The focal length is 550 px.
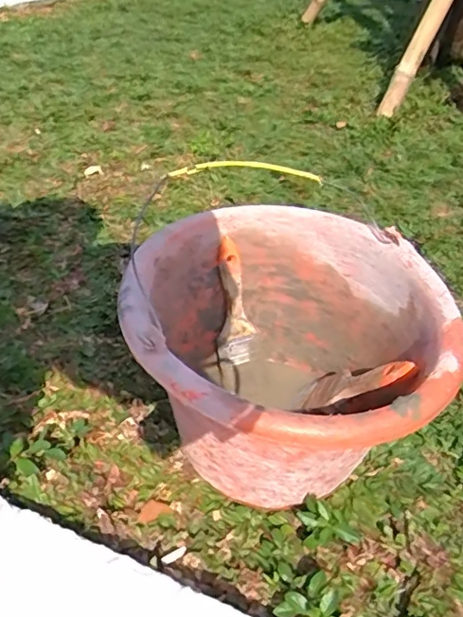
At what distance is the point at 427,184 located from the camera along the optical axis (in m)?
1.091

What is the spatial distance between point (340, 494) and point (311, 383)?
127mm

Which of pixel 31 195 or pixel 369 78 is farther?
pixel 369 78

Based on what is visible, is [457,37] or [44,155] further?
[457,37]

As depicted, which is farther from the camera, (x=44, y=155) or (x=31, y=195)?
(x=44, y=155)

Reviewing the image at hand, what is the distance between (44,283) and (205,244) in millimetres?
353

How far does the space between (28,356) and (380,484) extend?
433 mm

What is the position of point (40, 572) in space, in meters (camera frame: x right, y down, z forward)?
(-0.147, 0.203, 0.422)

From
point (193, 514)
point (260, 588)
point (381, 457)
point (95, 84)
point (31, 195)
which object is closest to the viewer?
point (260, 588)

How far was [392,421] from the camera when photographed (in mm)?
361

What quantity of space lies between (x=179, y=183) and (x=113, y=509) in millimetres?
702

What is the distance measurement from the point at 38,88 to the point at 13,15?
838 millimetres

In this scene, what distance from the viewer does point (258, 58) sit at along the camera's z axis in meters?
1.725

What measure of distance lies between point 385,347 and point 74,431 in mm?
330

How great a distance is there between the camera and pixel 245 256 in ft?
1.906

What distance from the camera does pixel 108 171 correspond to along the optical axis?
42.17 inches

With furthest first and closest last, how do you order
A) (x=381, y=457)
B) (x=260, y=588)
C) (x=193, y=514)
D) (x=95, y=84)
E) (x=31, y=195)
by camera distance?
(x=95, y=84) > (x=31, y=195) > (x=381, y=457) > (x=193, y=514) > (x=260, y=588)

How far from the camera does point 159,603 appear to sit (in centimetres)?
40.2

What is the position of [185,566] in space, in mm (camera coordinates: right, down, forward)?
(-40, 220, 468)

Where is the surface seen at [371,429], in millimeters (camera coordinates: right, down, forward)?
(92, 79, 358)

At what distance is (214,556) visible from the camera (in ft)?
1.571

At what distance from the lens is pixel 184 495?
521 millimetres

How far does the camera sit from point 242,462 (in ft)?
1.456
